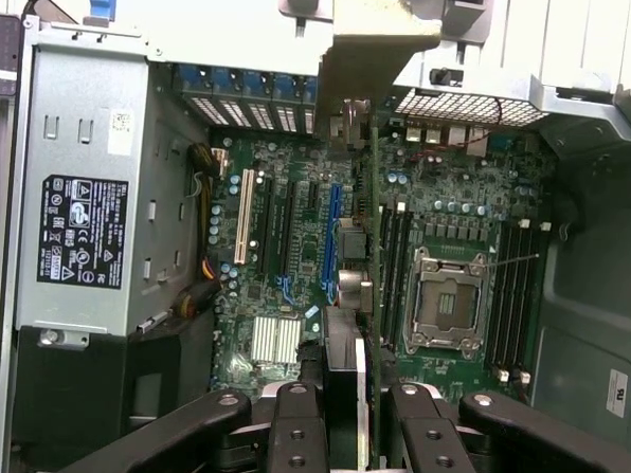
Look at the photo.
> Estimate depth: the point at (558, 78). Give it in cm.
40.7 cm
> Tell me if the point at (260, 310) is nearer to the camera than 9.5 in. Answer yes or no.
no
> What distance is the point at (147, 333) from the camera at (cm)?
27.0 cm
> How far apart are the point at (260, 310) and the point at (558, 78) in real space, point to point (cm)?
37.0 cm
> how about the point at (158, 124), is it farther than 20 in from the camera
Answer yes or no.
no
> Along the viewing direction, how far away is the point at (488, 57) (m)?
0.406 m
